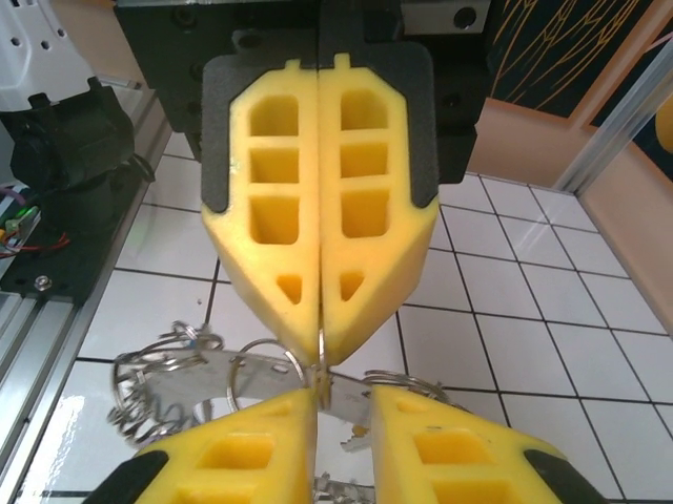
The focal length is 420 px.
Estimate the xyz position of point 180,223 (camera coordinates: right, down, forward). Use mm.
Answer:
(-178, -38, 474)

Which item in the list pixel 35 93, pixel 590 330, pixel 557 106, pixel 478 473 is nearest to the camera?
pixel 478 473

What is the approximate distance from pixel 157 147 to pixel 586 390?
23.80 inches

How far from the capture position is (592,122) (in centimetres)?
73.0

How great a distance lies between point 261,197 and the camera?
0.289 ft

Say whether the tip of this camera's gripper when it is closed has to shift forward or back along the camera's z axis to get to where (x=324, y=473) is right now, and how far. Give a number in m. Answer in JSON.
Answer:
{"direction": "forward", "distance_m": 0.239}

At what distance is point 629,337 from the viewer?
1.765 feet

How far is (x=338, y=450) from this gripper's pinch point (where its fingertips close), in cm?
28.6

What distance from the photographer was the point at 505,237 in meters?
0.618

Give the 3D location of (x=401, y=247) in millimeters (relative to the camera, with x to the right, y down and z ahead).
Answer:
(13, -2, 86)

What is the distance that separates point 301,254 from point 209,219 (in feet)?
0.069

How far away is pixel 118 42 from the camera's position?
0.600 m

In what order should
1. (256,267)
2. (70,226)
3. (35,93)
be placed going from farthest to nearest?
(70,226) → (35,93) → (256,267)

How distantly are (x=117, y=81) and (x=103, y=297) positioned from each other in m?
0.412

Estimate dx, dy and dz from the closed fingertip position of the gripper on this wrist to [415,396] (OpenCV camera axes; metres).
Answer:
(0.014, -0.007, -0.011)

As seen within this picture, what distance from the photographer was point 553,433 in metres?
0.412

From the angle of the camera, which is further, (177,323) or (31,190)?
(31,190)

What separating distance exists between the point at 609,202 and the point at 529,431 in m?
0.526

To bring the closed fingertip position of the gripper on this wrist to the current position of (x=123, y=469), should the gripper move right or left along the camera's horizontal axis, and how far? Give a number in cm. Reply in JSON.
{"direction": "left", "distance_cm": 3.3}

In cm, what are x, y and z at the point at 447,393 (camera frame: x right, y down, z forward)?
(11.1, 13.6, 41.2)

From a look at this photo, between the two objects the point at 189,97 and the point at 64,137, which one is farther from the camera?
the point at 64,137

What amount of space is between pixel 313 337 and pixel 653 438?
1.723 ft

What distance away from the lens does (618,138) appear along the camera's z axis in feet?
2.375

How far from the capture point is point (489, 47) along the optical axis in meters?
0.122

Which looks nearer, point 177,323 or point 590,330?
point 177,323

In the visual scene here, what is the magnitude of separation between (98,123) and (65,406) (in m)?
0.230

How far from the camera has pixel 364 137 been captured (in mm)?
91
